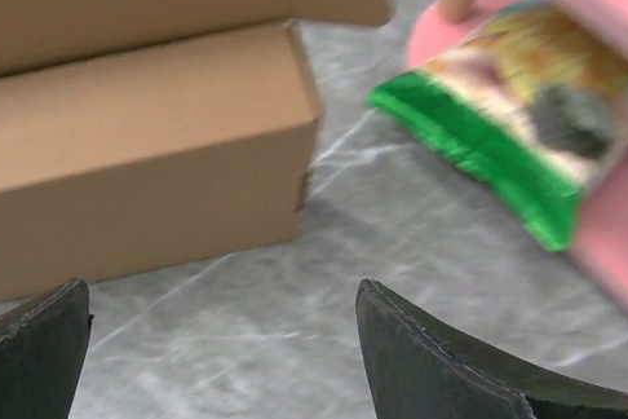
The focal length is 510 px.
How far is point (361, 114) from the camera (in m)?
0.46
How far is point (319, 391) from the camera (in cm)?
37.9
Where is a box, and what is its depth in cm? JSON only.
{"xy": [105, 118], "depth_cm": 24.3}
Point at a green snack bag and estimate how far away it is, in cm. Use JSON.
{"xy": [530, 102], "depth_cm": 33.7}
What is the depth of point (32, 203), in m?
0.25
